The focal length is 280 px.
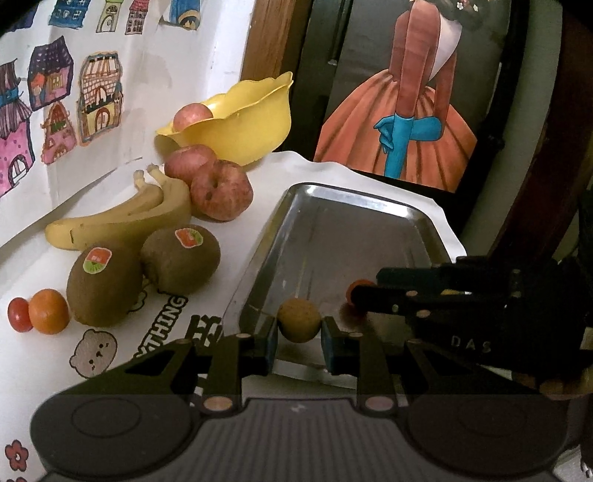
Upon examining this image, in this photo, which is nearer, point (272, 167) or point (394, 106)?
point (272, 167)

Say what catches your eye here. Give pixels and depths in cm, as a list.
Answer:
- small round tan-brown fruit [299, 320]: 15.4 cm

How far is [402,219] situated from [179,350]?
34.9 centimetres

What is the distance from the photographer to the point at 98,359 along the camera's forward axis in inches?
5.11

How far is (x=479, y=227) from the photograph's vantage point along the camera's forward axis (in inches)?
37.20

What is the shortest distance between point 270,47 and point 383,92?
15.72 inches

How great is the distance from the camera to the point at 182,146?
0.332 m

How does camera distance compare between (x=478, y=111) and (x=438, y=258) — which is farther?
(x=478, y=111)

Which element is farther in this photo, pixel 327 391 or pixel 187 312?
pixel 187 312

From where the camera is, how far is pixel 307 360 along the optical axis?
16.3cm

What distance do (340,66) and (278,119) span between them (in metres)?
0.449

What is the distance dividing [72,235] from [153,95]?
25.3cm

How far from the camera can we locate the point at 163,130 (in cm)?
34.5

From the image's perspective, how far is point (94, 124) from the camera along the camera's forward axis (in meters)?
0.206

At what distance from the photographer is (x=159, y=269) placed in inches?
6.50

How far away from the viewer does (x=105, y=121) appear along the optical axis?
0.732ft

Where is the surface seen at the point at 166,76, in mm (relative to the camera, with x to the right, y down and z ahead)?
(-198, -271, 311)

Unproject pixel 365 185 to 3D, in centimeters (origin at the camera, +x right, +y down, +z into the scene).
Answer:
(11.6, -12.5, 45.9)
